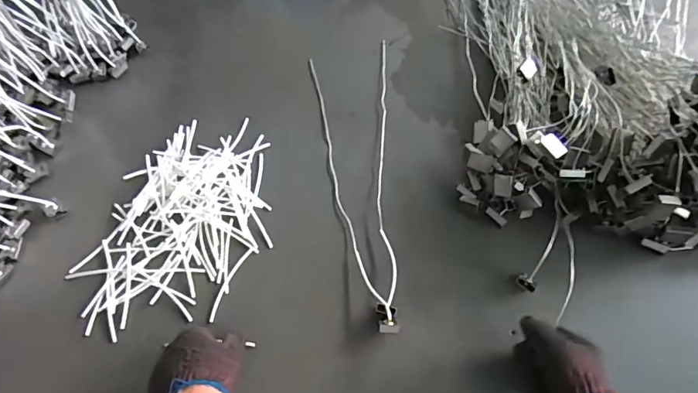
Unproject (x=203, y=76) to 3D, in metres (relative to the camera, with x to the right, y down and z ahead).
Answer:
(-0.270, -0.222, 0.883)

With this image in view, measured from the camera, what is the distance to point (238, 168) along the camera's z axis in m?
0.75

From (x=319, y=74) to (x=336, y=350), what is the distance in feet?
1.69

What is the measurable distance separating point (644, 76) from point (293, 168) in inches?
21.18

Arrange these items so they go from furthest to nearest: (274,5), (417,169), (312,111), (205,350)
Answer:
(274,5) → (312,111) → (417,169) → (205,350)

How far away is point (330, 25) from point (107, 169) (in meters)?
0.52

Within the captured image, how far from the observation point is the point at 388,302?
611 millimetres

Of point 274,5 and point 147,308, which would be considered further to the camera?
point 274,5

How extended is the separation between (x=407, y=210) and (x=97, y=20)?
2.219 ft

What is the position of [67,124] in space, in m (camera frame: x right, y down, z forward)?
(-0.486, -0.122, 0.817)

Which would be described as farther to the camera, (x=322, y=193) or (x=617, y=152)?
(x=322, y=193)

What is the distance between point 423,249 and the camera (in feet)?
2.17

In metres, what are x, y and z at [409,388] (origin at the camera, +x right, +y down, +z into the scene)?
(0.076, 0.242, 0.568)

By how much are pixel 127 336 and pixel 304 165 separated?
0.36 metres

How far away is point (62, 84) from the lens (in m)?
0.86

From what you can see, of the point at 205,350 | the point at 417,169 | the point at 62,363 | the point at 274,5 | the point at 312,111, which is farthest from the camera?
the point at 274,5

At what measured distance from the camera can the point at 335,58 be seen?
911 millimetres

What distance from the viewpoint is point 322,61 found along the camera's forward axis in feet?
2.98

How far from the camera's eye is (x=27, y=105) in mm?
811

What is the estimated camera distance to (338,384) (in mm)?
585

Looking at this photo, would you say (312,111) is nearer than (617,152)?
No

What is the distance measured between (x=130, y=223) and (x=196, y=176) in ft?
0.40

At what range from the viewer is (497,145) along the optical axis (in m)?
0.65
